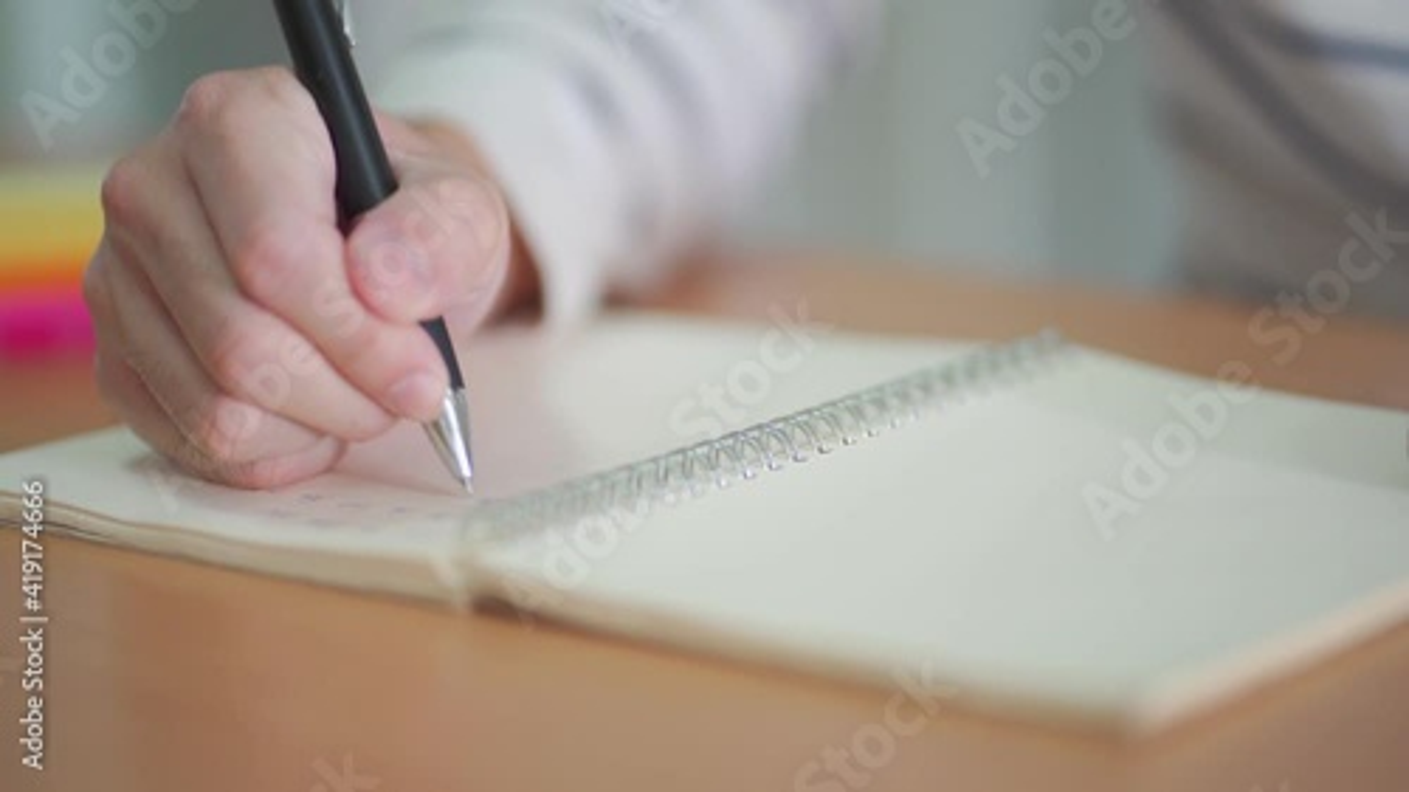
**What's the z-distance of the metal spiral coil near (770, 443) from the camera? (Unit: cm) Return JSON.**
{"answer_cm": 71.6}

